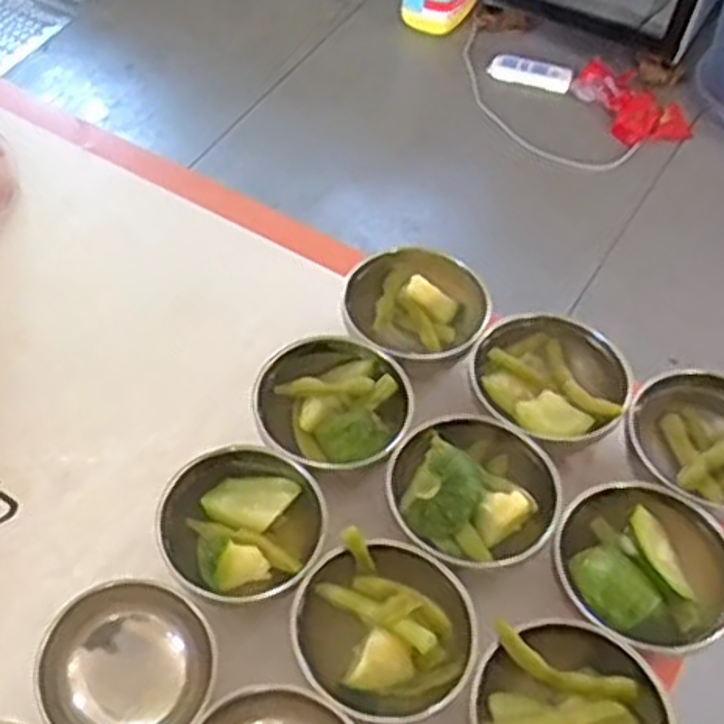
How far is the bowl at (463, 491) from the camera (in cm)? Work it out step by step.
Edges: (385, 492), (562, 492)
Physical size ≈ 11.9 cm
Size in pixels = 562 - 385 = 177 px
Focal length ≈ 920 px
Depth = focal length · physical size / size in pixels = 920 · 11.9 / 177 = 61.9 cm
